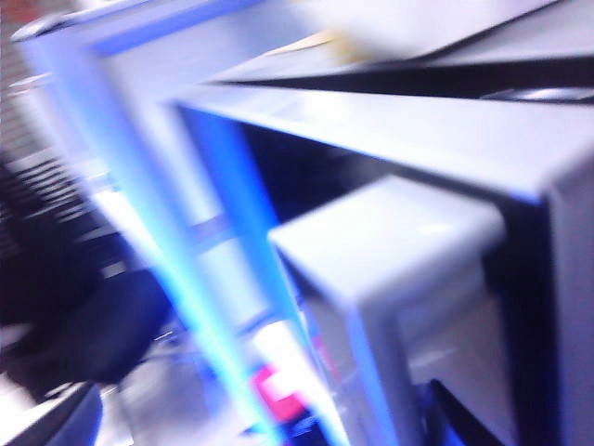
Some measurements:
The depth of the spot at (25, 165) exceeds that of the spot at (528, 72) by 2018 millimeters.
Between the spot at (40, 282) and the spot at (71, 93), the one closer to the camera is the spot at (71, 93).
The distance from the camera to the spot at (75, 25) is 445 millimeters.
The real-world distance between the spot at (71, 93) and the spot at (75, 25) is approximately 70 millimeters.
